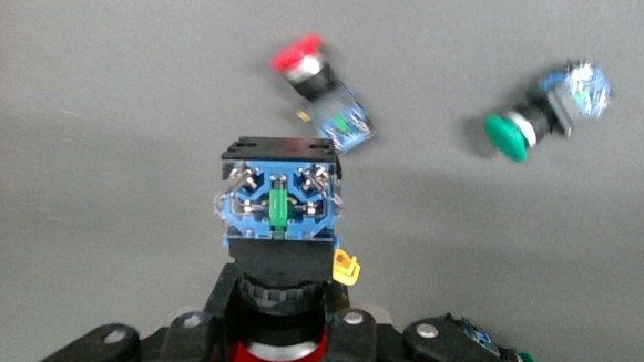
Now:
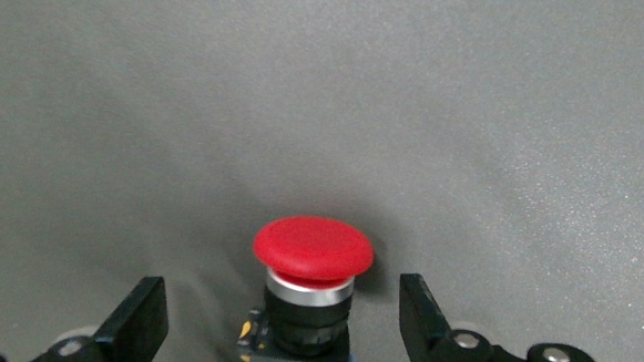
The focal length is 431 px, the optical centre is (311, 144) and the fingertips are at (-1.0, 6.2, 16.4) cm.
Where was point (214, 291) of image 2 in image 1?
[283, 116]
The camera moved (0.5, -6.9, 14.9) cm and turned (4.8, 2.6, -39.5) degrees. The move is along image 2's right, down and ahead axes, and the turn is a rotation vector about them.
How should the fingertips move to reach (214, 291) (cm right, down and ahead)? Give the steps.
Match in image 1: (283, 116)
Lens distortion: small
With the camera's turn undone = (283, 116) rotated by (-4.8, -2.6, 39.5) degrees = (277, 131)
Disparity in y = 131 − 291 = -160 px
Pixels from centre = 131 − 144 = -13 px
Depth = (focal length × move down − pixels from centre × move ahead) ÷ disparity = (431 × (-6.9) − (-13) × 14.9) ÷ (-160) = (-2973.9 − (-193.7)) ÷ (-160) = -2780.2 ÷ (-160) = 17.4 cm
Right of the camera = (x − centre x) × depth ÷ focal length = (214 − 311) × 17.4 ÷ 431 = -3.9 cm
Down from the camera = (y − centre y) × depth ÷ focal length = (291 − 144) × 17.4 ÷ 431 = 5.9 cm
From the fingertips = (right, down, depth) − fingertips = (-3.9, 5.9, 17.4) − (-1.0, 6.2, 16.4) = (-2.9, -0.3, 1.0) cm
Is that point where the fingertips would close? maybe
